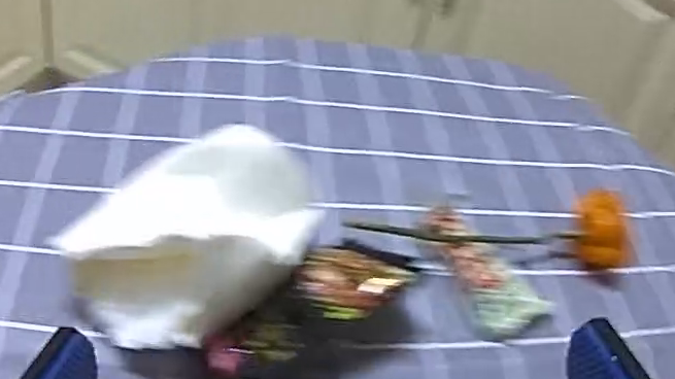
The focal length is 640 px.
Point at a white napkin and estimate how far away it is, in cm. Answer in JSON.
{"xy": [206, 230], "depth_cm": 20.7}
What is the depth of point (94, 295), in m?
0.217
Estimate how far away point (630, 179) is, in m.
0.349
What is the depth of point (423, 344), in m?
0.243
